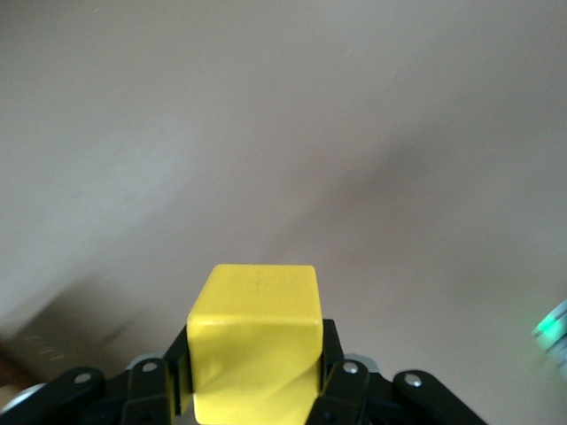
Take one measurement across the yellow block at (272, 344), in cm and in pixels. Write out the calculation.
True size: about 5.1 cm
Opposite edges: (189, 344), (322, 344)
Size in pixels = 322 - 189 = 133 px
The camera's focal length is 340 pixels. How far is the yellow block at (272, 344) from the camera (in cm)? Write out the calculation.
Distance = focal length * true size / size in pixels = 340 * 5.1 / 133 = 13.0 cm
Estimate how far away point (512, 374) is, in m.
0.573
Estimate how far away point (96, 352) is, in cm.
50.0
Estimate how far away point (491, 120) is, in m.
0.489
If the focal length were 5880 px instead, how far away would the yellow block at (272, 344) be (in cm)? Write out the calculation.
Distance = focal length * true size / size in pixels = 5880 * 5.1 / 133 = 225.5 cm
